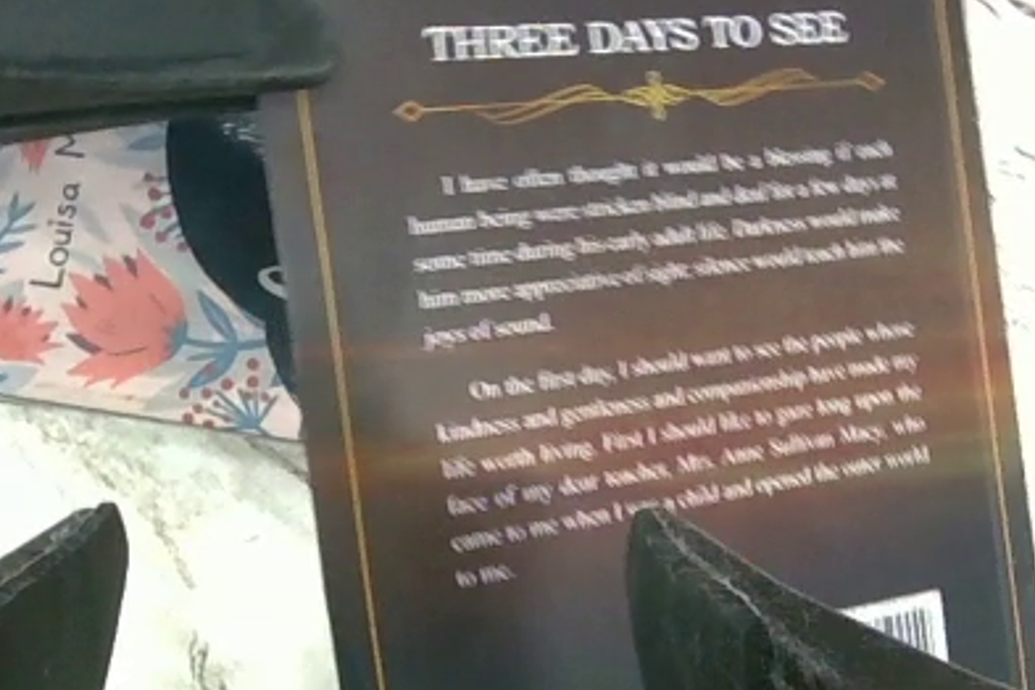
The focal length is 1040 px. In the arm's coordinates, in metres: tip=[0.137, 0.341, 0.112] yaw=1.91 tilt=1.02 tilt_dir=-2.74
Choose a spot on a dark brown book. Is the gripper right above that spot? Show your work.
Dark brown book: pixel (628, 185)
Where the gripper would land: (387, 539)
Gap right in the picture: about 0.042 m
Gap up in the picture: about 0.061 m
Picture right, in the arm's axes = (cos(yaw), sin(yaw)) = (cos(1.91), sin(1.91)) = (-0.333, 0.943)
Picture up, in the arm's axes = (-sin(yaw), cos(yaw)) = (-0.943, -0.333)
Move = gap right * picture right + gap up * picture up = 0.042 * (-0.333, 0.943) + 0.061 * (-0.943, -0.333) = (-0.072, 0.019) m
New position = tip + move = (0.137, 0.341) + (-0.072, 0.019) = (0.065, 0.360) m
Distance to move = sqrt((-0.072)^2 + 0.019^2) = 0.074 m
Lined up (within 0.02 m)? 0.074 >= 0.02, so no
